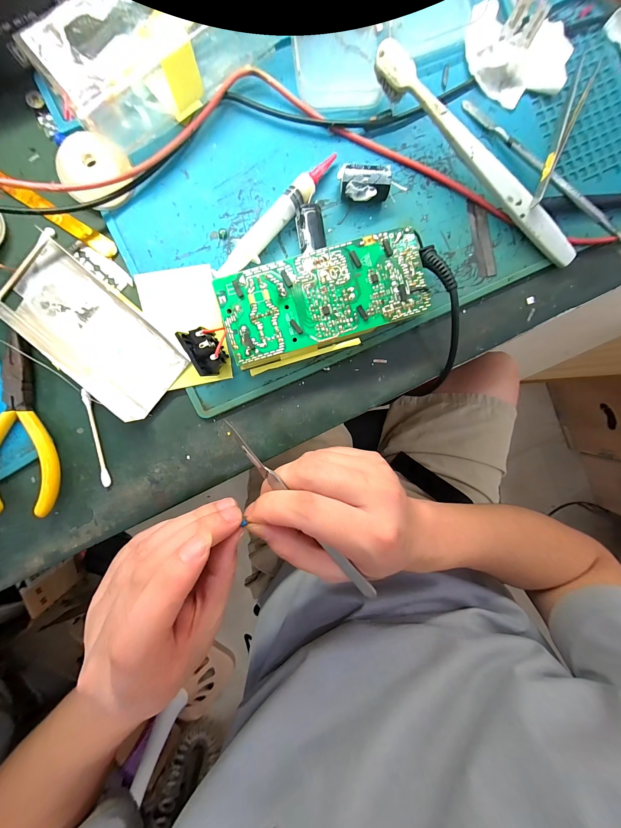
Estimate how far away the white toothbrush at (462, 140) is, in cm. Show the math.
Edge pixels: (377, 48), (566, 266)
Physical size across the view ≈ 19.6 cm
Size in the image = √((566 - 377)² + (266 - 48)²) = 289 px
Focal length ≈ 270 px
Distance from the camera = focal length · physical size / size in the image = 270 · 19.6 / 289 = 18.3 cm
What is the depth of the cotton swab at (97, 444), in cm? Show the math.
Edge pixels: (83, 388), (108, 488)
Physical size across the view ≈ 7.4 cm
Size in the image = √((108 - 83)² + (488 - 388)²) = 103 px
Distance from the camera = focal length · physical size / size in the image = 270 · 7.4 / 103 = 19.4 cm
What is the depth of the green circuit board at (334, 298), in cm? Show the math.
Edge pixels: (223, 326), (422, 268)
Physical size across the view ≈ 14.2 cm
Size in the image = √((422 - 223)² + (326 - 268)²) = 207 px
Distance from the camera = focal length · physical size / size in the image = 270 · 14.2 / 207 = 18.5 cm
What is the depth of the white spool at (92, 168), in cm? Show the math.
Edge pixels: (96, 132), (96, 209)
Physical size across the view ≈ 5.0 cm
Size in the image = 209 - 132 = 77 px
Distance from the camera = focal length · physical size / size in the image = 270 · 5.0 / 77 = 17.5 cm
